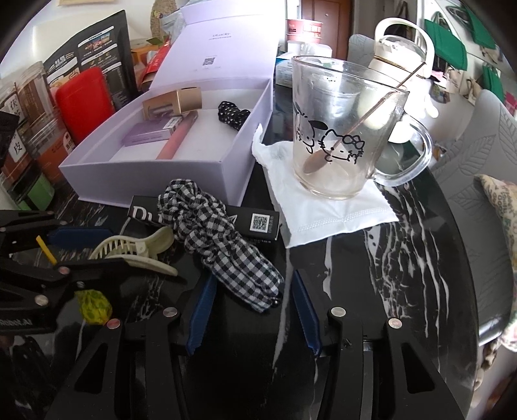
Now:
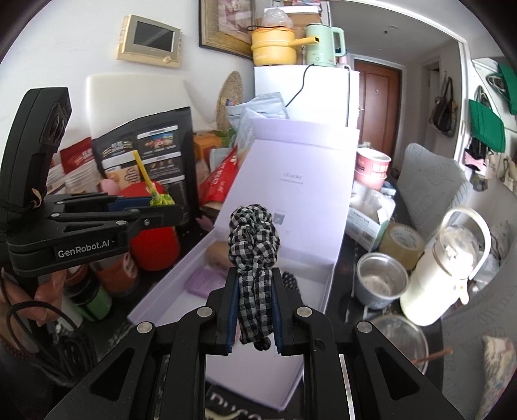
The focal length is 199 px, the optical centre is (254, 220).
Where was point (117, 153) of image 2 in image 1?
[60, 66]
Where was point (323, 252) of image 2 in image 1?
[256, 73]
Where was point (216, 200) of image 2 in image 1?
[151, 72]
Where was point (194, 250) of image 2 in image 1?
[129, 106]
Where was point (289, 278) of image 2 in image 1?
[226, 104]
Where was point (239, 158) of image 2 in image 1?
[171, 40]
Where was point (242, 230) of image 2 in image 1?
moved
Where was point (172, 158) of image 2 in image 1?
[109, 51]
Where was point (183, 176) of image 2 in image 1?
[119, 63]
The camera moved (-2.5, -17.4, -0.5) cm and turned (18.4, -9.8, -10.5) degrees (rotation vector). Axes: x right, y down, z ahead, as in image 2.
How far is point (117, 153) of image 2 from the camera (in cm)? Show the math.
Same point in image 1: (60, 66)
Lens distortion: too large to triangulate
Depth ≈ 32.2 cm
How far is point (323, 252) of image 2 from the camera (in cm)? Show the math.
Same point in image 1: (256, 73)
Lens distortion: too large to triangulate
Depth ≈ 29.0 cm
